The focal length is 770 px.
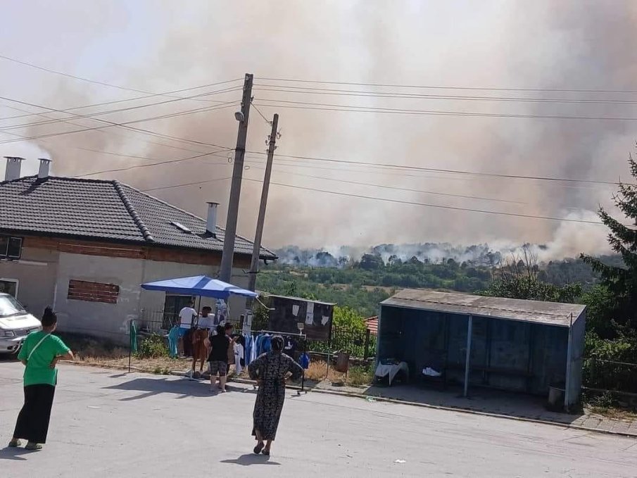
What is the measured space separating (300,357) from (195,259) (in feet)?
29.8

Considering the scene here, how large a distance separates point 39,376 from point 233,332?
9.99m

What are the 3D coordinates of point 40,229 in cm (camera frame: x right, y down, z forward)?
(-849, -30, 2344)

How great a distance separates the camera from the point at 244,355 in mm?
17078

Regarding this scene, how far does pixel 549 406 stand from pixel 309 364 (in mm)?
5851

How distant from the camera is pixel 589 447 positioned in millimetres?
12633

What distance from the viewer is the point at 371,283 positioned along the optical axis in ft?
253

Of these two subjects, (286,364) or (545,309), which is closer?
(286,364)

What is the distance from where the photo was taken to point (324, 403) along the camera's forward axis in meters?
15.2

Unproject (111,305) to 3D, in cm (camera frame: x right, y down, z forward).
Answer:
(-610, 197, 2262)

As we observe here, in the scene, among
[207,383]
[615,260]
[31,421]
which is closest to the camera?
[31,421]

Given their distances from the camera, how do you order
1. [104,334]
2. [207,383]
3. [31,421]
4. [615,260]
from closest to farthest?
[31,421], [207,383], [104,334], [615,260]

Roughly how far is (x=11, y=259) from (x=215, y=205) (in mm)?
8837

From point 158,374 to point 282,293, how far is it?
16015mm

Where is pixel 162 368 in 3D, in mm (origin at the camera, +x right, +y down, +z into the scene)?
(-3718, 3081, 18266)

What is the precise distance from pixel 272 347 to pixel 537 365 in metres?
11.4

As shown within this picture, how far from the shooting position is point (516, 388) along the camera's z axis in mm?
19141

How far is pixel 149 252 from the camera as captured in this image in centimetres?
2291

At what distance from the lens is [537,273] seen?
4588cm

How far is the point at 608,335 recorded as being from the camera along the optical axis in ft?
80.0

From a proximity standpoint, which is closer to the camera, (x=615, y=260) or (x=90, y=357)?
(x=90, y=357)

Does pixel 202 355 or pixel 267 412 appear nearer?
pixel 267 412

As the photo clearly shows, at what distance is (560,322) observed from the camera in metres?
16.7
